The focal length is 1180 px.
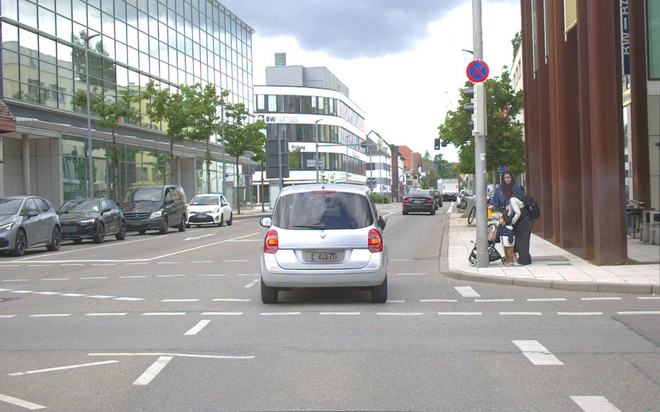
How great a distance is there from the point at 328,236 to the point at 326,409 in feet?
21.5

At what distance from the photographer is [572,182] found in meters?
25.5

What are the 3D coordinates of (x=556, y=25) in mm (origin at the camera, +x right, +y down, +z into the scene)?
(5742, -4407, 29571)

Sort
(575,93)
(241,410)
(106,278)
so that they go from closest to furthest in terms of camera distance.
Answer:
1. (241,410)
2. (106,278)
3. (575,93)

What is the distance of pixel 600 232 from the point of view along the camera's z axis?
2146cm

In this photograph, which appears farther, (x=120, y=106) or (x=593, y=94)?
(x=120, y=106)

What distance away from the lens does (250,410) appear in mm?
7969

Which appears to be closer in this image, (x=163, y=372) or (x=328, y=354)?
(x=163, y=372)

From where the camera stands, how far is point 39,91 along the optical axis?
6222 centimetres

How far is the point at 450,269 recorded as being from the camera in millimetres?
21230

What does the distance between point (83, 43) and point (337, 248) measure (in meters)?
45.0

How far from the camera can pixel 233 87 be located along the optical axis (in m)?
72.4

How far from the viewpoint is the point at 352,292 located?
15217mm

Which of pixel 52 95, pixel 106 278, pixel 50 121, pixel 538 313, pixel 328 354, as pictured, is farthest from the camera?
pixel 52 95

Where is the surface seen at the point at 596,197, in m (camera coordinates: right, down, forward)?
(4.90, -0.09, 21.53)

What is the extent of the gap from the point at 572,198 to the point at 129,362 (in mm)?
16780

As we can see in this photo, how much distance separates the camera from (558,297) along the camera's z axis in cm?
1587

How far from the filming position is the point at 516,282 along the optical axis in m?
17.6

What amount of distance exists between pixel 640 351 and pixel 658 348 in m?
0.27

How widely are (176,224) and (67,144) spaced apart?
14.8m

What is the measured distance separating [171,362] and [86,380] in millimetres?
1171

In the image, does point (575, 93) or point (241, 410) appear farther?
point (575, 93)

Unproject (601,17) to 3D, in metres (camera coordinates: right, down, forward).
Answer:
(4.58, -3.06, 19.69)
